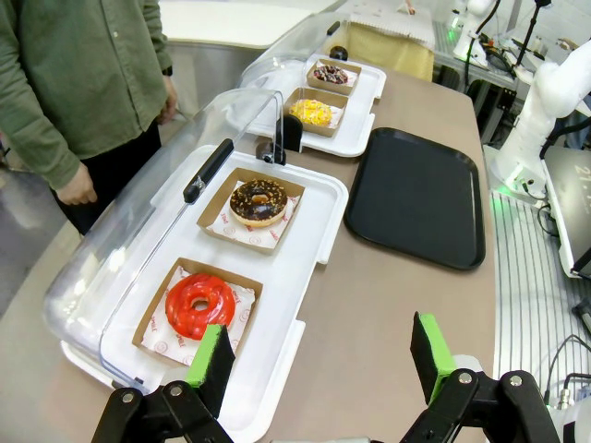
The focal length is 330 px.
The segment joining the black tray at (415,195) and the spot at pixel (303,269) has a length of 28 centimeters.
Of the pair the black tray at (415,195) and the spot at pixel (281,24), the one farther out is the spot at pixel (281,24).
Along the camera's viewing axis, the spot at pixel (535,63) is 131 centimeters out.
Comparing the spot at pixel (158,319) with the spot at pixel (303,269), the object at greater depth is the spot at pixel (303,269).
